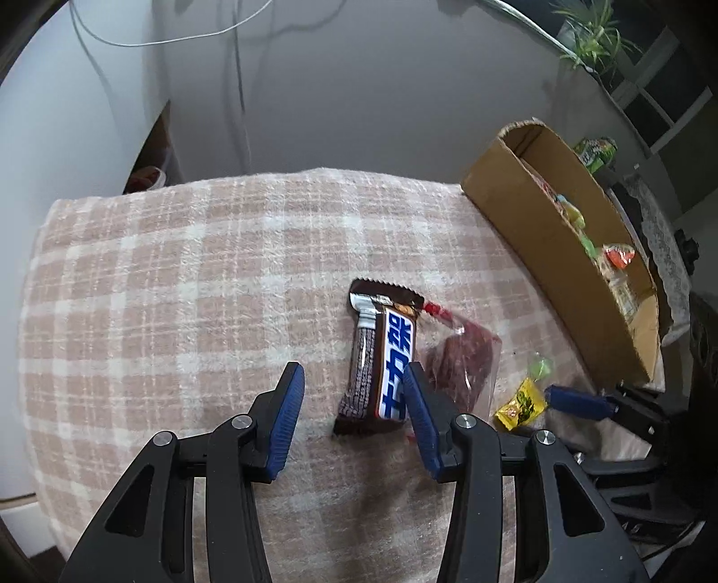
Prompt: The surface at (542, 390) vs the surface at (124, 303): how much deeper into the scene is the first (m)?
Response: 0.047m

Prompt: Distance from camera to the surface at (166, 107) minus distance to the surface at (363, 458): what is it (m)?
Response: 0.227m

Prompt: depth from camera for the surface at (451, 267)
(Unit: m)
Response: 0.173m

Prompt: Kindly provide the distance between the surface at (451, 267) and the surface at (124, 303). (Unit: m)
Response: 0.201m

